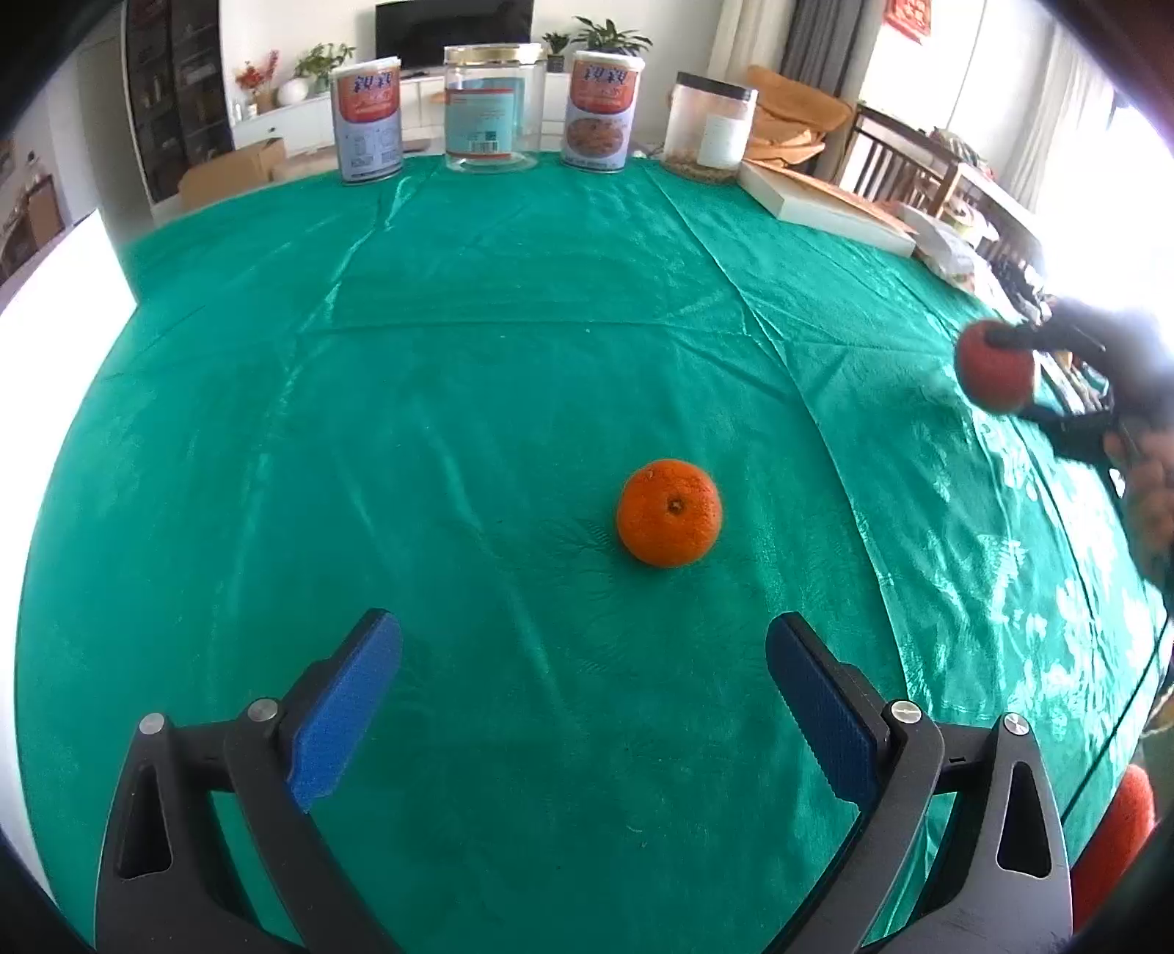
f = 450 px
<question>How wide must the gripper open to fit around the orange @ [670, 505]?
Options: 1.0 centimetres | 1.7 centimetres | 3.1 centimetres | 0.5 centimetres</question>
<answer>3.1 centimetres</answer>
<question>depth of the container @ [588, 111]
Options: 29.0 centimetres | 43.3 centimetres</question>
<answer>29.0 centimetres</answer>
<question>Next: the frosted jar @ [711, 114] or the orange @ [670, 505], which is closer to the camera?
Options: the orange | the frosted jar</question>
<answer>the orange</answer>
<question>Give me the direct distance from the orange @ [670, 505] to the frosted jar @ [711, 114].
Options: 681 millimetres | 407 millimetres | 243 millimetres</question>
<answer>407 millimetres</answer>
